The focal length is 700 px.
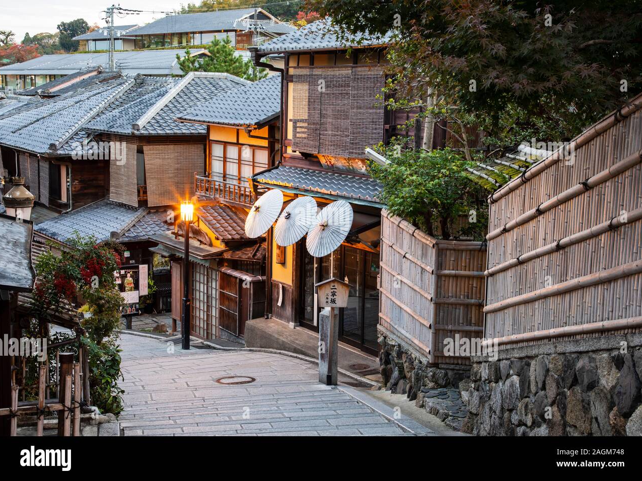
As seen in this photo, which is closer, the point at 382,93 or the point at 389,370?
the point at 389,370

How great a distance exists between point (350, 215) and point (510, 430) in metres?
8.35

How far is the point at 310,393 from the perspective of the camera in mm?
12766

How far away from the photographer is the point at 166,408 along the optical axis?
39.1ft

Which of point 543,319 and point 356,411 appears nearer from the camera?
point 543,319

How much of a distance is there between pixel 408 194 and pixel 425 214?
29.5 inches

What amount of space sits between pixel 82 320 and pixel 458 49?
6988mm

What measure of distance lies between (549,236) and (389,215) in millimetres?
5571

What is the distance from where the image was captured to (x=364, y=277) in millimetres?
18201

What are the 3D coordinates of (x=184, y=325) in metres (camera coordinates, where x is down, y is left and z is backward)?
(2.61, 4.19, -21.38)

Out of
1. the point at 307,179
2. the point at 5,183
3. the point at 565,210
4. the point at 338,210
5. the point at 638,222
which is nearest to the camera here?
the point at 638,222

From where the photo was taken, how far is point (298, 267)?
21.0 m

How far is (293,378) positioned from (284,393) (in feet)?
6.84

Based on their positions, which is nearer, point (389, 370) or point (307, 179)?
point (389, 370)

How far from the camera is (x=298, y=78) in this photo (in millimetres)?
20626

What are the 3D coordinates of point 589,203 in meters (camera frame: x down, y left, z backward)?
(-0.38, -2.75, -7.17)

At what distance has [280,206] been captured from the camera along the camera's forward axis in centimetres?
1867

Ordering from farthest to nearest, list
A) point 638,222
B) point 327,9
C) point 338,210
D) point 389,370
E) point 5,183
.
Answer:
point 5,183 → point 338,210 → point 389,370 → point 327,9 → point 638,222

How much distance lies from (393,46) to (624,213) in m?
5.80

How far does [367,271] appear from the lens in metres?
18.1

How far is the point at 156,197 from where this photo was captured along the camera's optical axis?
29450 millimetres

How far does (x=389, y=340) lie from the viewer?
1372 centimetres

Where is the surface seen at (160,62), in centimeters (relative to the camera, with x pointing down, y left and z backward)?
(-1434, 1294, -5634)
